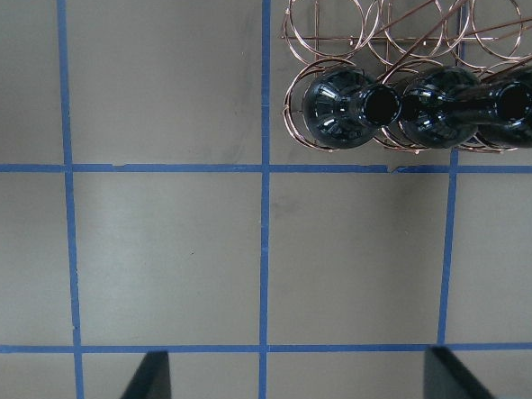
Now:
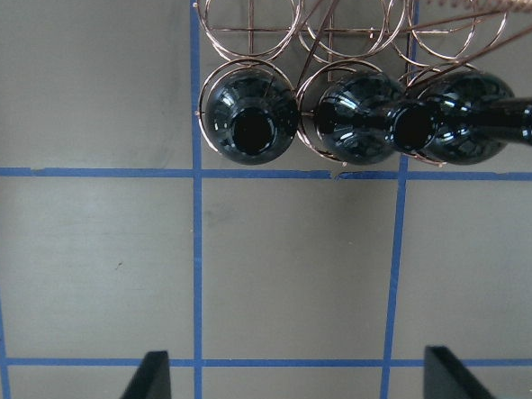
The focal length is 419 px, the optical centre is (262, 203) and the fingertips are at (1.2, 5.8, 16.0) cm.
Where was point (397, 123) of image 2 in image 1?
[500, 100]
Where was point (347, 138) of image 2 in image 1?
[431, 123]
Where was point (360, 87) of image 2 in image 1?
[440, 80]
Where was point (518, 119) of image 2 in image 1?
out of view
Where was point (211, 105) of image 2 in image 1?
[311, 98]
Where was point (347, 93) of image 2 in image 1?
[429, 85]
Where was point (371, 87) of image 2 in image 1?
[450, 79]
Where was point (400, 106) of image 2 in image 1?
[494, 88]
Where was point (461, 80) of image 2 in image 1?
[524, 75]
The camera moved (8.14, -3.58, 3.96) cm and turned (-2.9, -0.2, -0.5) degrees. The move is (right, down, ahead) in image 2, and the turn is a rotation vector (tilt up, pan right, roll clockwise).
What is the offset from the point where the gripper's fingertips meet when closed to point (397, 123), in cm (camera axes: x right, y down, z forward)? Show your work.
Same point in image 1: (500, 100)
Lens distortion: small
Corrected for the turn = (500, 100) rotated by (2.9, 0.2, 0.5) degrees = (506, 79)
Parallax in x = 506 − 397 = 109 px
Pixels from centre = 506 − 262 = 244 px
Depth = (focal length × move right − pixels from centre × move ahead) / parallax = (419 × 8.14 − 244 × 3.96) / 109 = (3410.66 − 966.24) / 109 = 2444.42 / 109 = 22.4 cm
Right of the camera = (x − centre x) × depth / focal length = (397 − 262) × 22.4 / 419 = 7.2 cm
Down from the camera = (y − centre y) × depth / focal length = (123 − 203) × 22.4 / 419 = -4.3 cm
Offset = (right, down, depth) − fingertips = (7.2, -4.3, 22.4) − (1.2, 5.8, 16.0) = (6.0, -10.1, 6.4) cm
Would closing now pinch that exact spot? no
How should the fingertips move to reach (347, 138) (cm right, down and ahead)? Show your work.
Same point in image 1: (431, 123)
Lens distortion: small
Corrected for the turn = (431, 123) rotated by (2.9, 0.2, 0.5) degrees = (435, 102)
Parallax in x = 435 − 347 = 88 px
Pixels from centre = 435 − 262 = 173 px
Depth = (focal length × move right − pixels from centre × move ahead) / parallax = (419 × 8.14 − 173 × 3.96) / 88 = (3410.66 − 685.08) / 88 = 2725.58 / 88 = 31.0 cm
Right of the camera = (x − centre x) × depth / focal length = (347 − 262) × 31.0 / 419 = 6.3 cm
Down from the camera = (y − centre y) × depth / focal length = (138 − 203) × 31.0 / 419 = -4.8 cm
Offset = (right, down, depth) − fingertips = (6.3, -4.8, 31.0) − (1.2, 5.8, 16.0) = (5.1, -10.6, 15.0) cm
Would closing now pinch that exact spot? no
